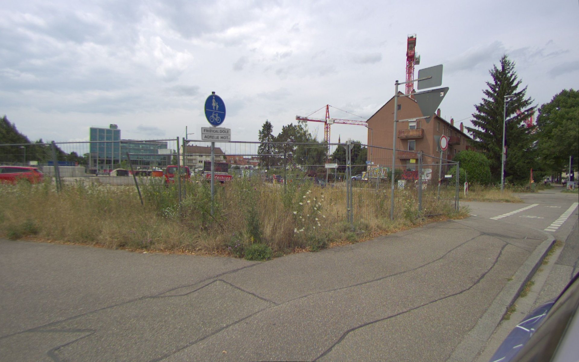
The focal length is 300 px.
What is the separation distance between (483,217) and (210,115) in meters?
10.1

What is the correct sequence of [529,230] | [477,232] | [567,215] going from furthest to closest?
[567,215]
[529,230]
[477,232]

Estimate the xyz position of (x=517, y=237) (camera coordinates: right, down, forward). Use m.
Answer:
(5.26, 1.31, 6.78)

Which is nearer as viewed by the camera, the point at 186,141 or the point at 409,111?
the point at 186,141

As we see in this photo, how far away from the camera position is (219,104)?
20.3 feet

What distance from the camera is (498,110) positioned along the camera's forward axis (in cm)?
4334

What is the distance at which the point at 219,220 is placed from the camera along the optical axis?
17.4 ft

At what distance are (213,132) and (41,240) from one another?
3.73m

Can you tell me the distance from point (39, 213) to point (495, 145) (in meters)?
48.9

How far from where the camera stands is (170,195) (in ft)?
21.5

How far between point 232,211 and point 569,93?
75.5 meters

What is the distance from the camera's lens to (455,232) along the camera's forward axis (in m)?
7.15

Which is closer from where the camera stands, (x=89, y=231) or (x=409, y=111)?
(x=89, y=231)

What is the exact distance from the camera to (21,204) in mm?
6493

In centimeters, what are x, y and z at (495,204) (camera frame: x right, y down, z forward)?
(1234, 149, 1764)

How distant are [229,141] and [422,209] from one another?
589 cm

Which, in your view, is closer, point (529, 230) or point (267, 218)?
point (267, 218)

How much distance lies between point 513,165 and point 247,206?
157 ft

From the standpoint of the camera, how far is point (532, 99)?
4258 cm

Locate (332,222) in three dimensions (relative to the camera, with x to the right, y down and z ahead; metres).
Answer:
(1.00, 0.91, 6.39)

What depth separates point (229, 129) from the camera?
610 cm

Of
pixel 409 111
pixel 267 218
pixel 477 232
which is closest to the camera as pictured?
pixel 267 218

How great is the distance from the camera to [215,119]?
20.1 ft
